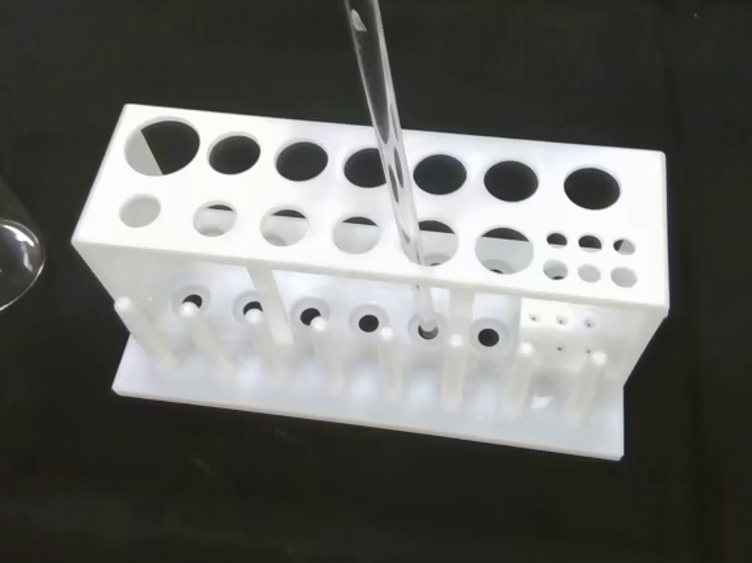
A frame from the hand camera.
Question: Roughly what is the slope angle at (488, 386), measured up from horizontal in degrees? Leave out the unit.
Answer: 1

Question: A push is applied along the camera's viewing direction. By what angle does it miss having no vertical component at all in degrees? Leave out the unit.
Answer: 62

